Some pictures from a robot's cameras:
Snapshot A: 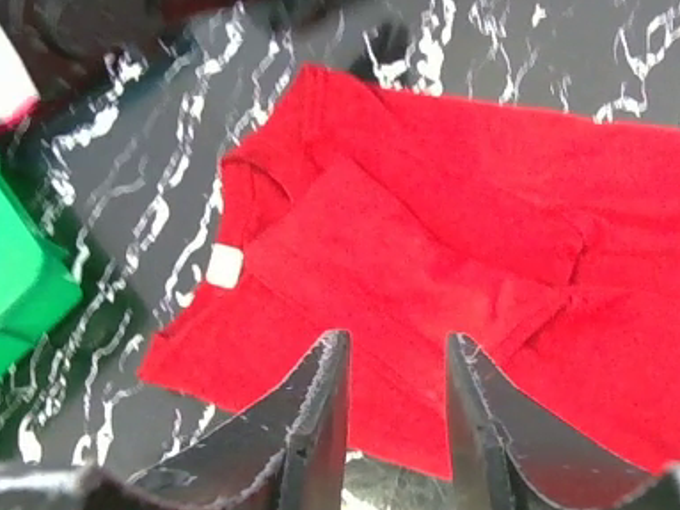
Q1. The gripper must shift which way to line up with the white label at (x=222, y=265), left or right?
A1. left

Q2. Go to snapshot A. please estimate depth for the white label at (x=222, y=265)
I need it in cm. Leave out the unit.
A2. 49.7

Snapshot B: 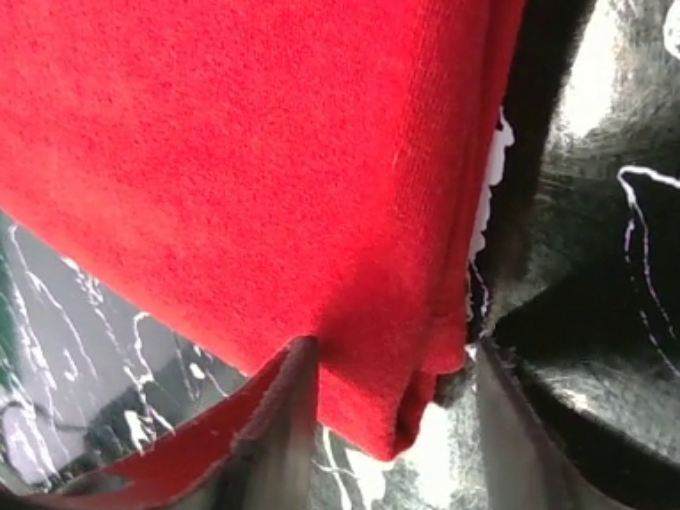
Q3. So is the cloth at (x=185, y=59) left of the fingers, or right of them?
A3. left

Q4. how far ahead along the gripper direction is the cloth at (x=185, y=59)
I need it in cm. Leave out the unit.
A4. 4.1

